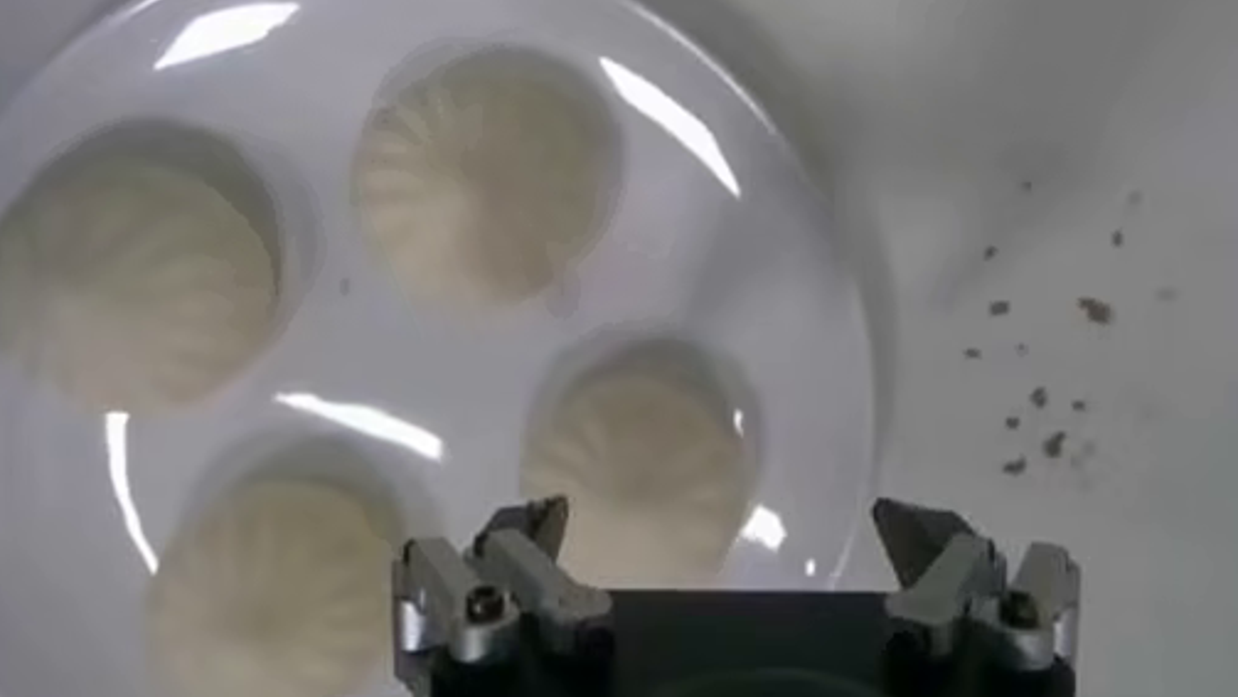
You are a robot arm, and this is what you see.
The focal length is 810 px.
How wide is the others where the fingers would close on it? Use inches. Return JSON. Answer: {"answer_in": 3.6}
How far is the others from where the picture was taken? Use inches. Return JSON. Answer: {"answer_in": 10.7}
Report the point-to-point distance between the plate at (840, 286) and the others at (488, 176). Use inches. Return JSON. Answer: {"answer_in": 5.0}
